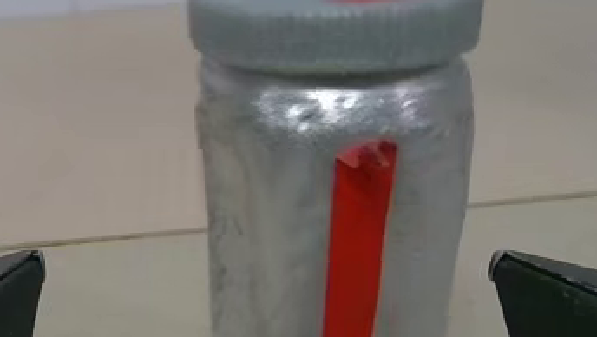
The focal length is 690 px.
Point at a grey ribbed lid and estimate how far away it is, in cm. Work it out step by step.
Location: (318, 14)
Edges: (190, 16), (479, 16)
Apparent size = 479 - 190 = 289 px
True size ~ 4.7 cm
Distance = focal length * true size / apparent size = 690 * 4.7 / 289 = 11.2 cm
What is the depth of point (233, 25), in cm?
11.0
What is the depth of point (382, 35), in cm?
10.5
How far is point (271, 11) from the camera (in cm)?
10.8
